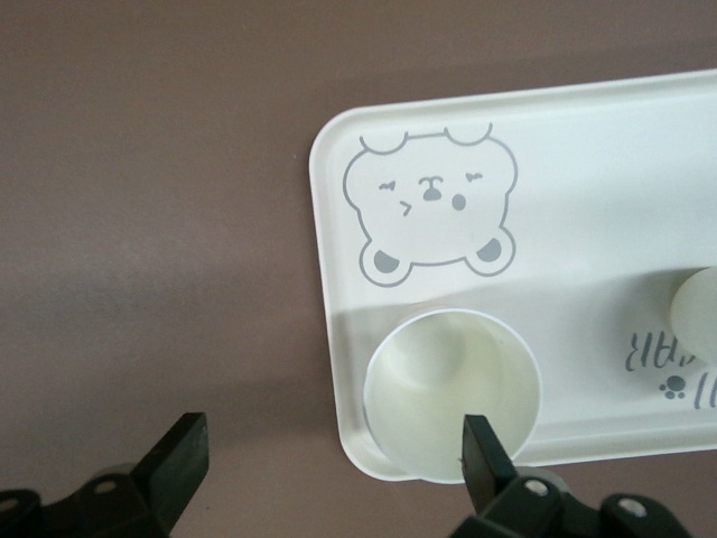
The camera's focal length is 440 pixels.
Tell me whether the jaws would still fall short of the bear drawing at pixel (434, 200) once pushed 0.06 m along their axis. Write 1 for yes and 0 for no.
1
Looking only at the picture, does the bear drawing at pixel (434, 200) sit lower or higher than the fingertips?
Higher.
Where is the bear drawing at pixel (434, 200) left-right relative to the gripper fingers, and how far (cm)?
Right by 5.3 cm.
